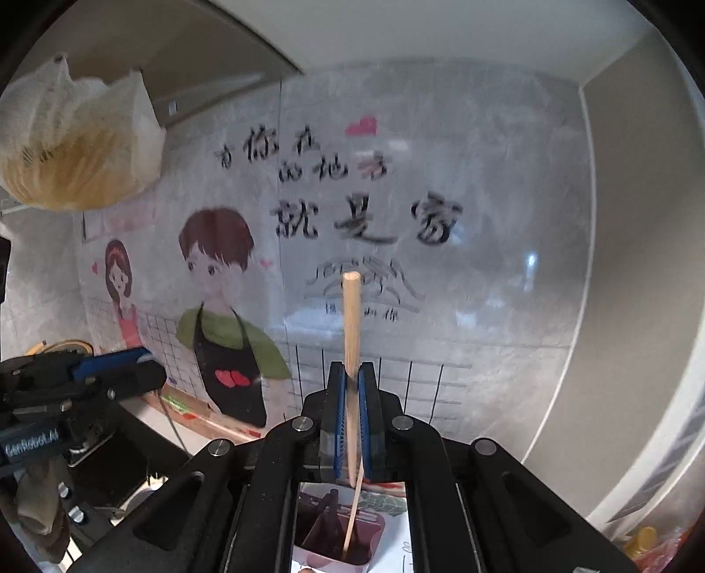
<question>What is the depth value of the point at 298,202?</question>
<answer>The point at 298,202 sits about 31.7 cm away.</answer>
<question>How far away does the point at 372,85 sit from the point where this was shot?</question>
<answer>Roughly 24.6 cm from the viewpoint.</answer>
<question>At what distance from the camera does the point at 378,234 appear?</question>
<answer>Roughly 30.2 cm.</answer>
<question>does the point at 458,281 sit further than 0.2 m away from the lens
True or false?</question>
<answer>true</answer>
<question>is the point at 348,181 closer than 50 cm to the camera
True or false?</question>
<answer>true</answer>
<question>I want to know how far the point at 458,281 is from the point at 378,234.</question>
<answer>Close to 10.6 cm.</answer>
